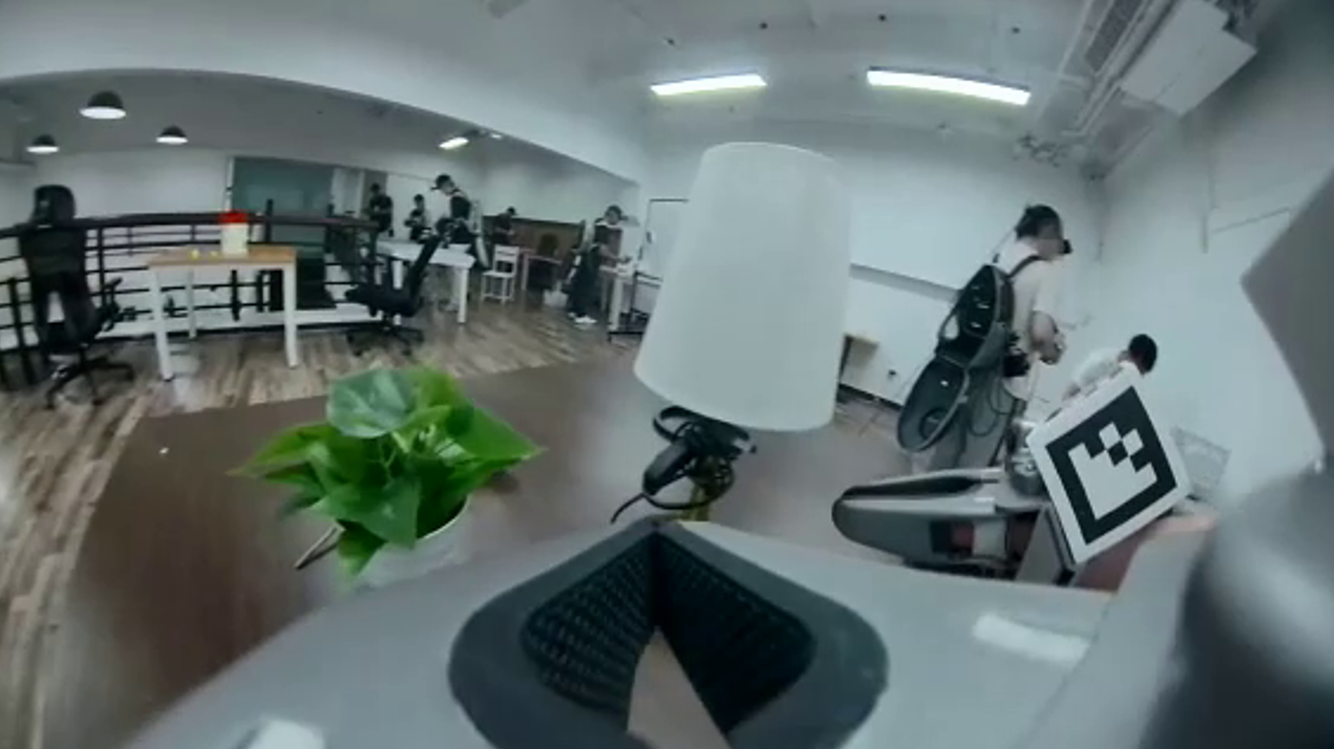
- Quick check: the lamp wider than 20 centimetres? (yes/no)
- no
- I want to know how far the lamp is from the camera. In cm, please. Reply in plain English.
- Approximately 20.6 centimetres.
